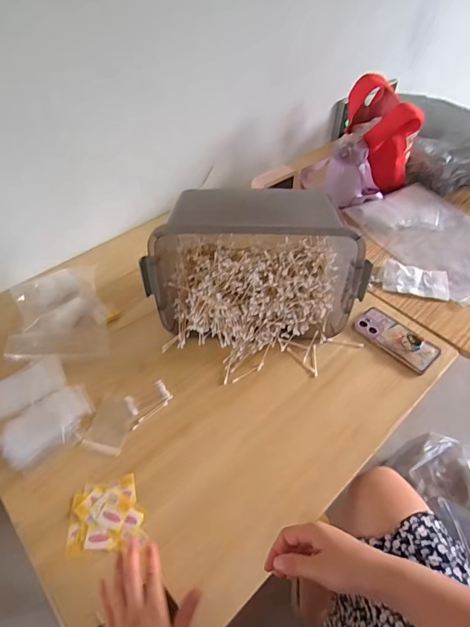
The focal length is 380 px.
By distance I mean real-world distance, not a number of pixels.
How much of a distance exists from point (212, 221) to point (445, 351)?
20.25 inches

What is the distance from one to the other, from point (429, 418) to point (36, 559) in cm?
122.0

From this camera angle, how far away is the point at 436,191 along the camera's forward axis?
1.109 meters

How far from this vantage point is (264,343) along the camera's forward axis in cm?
73.9

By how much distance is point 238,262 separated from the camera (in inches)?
29.08

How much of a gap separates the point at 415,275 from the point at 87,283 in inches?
29.15

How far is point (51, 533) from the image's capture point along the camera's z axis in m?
0.545

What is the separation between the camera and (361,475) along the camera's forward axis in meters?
0.620

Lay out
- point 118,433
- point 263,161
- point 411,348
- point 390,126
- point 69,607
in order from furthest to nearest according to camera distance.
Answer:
1. point 263,161
2. point 390,126
3. point 411,348
4. point 118,433
5. point 69,607

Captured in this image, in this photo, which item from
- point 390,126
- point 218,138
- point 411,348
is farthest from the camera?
point 218,138

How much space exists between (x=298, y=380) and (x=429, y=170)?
793mm

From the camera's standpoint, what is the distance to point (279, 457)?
66.8 centimetres

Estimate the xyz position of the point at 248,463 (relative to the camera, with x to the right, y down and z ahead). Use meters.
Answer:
(0.023, 0.261, 0.668)

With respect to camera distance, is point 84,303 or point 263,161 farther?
point 263,161

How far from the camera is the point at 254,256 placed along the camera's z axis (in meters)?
0.768

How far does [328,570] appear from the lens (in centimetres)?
39.3

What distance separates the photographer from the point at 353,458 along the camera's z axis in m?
0.633

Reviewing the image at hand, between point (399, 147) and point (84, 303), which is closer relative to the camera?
point (84, 303)

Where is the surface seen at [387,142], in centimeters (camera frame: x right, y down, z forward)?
(41.8, -46.8, 105.2)

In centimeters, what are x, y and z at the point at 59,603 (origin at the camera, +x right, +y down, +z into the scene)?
(-22.6, 37.4, 49.6)

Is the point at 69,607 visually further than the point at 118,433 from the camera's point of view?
No

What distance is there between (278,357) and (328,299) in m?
0.157

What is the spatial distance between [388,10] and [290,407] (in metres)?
1.679
